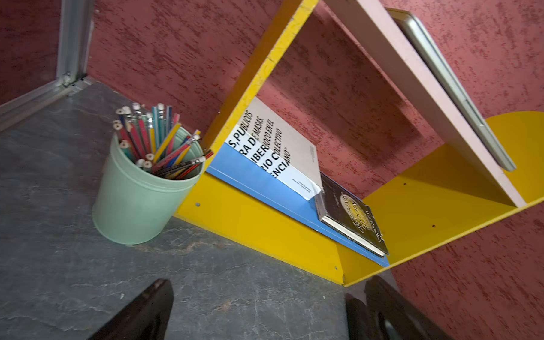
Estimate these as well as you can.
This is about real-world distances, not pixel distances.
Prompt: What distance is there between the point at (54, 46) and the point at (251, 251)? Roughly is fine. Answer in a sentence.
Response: My estimate is 55 cm.

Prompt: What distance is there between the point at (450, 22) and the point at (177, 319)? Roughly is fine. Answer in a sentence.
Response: My estimate is 71 cm.

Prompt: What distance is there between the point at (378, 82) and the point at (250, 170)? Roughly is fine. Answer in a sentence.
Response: My estimate is 38 cm.

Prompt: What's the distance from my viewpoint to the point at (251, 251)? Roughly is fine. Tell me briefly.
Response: Close to 44 cm.

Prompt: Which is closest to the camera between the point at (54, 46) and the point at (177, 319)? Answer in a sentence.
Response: I'd say the point at (177, 319).

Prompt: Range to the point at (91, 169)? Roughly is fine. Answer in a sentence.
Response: It's about 33 cm away.

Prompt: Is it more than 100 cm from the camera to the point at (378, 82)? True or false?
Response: false

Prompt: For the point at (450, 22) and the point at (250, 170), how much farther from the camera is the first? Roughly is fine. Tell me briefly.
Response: 6 cm farther.

